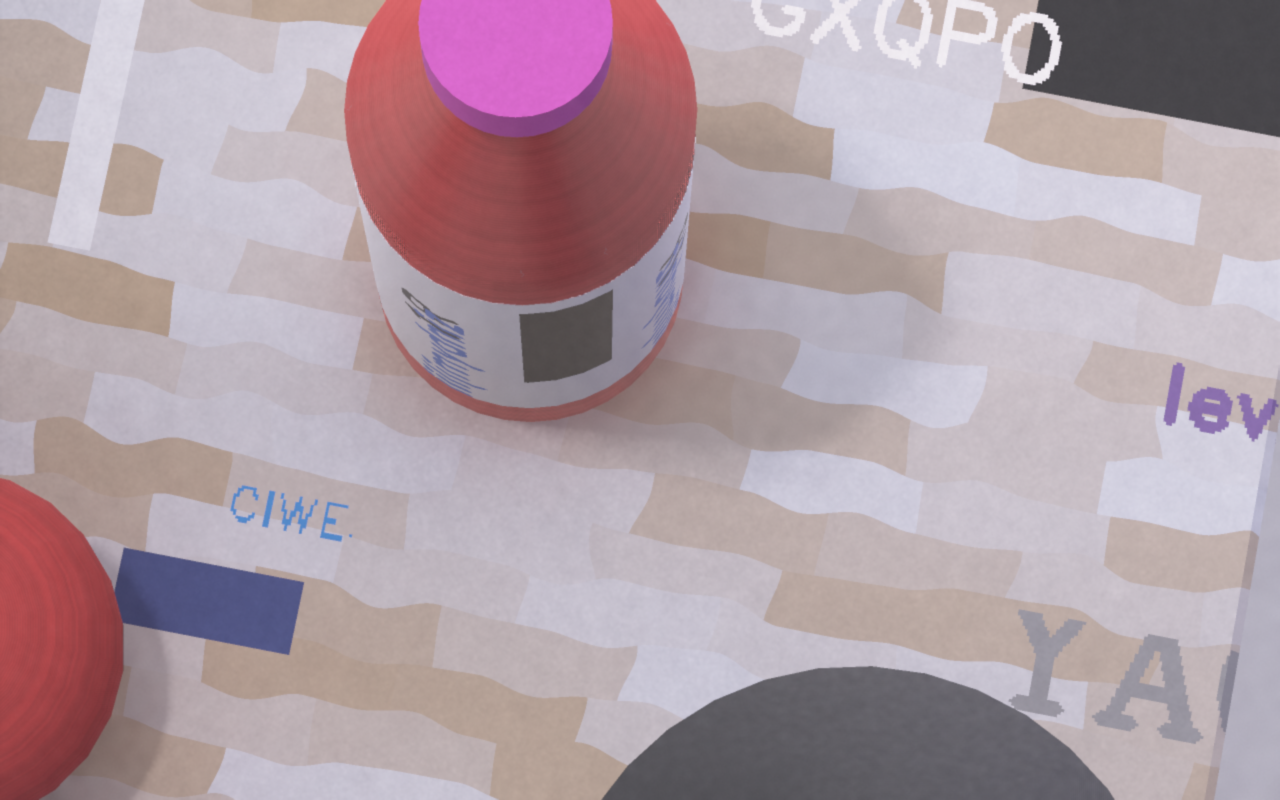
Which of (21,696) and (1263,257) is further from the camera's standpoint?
(1263,257)

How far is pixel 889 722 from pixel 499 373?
23.0cm

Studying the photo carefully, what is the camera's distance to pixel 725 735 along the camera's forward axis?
68.2 centimetres

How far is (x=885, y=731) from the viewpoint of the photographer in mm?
671

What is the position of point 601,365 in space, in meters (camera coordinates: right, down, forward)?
(-0.007, -0.006, 0.900)

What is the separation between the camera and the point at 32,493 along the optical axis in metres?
0.899

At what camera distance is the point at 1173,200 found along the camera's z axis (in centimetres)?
94.7

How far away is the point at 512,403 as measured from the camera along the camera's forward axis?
0.919 meters

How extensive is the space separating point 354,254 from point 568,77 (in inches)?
7.39

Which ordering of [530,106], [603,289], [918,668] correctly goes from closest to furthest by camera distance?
1. [530,106]
2. [603,289]
3. [918,668]

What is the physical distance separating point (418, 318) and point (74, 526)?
0.253 feet

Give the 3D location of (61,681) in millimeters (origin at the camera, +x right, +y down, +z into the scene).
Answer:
(-103, 50, 877)

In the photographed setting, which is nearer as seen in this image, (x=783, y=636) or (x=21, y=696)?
(x=21, y=696)

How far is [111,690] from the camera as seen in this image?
35.14 inches

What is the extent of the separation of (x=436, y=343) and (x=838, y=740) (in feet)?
0.772

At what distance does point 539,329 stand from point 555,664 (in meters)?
0.099

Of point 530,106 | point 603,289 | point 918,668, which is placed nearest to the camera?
point 530,106

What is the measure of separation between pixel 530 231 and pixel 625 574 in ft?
0.476

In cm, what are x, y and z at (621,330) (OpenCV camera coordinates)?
(-0.3, -1.2, 87.9)

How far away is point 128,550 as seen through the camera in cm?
93.2

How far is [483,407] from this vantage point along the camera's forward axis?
3.052 ft

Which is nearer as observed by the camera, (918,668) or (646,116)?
(646,116)

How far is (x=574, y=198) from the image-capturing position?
797 millimetres
